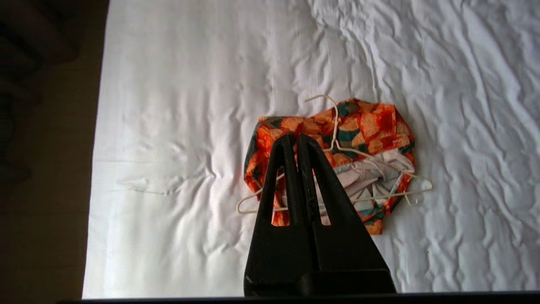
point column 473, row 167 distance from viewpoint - 587 mm
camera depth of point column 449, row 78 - 622 mm
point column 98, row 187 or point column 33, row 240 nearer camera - point column 98, row 187
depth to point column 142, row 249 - 511 mm
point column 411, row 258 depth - 543 mm
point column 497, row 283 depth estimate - 541 mm
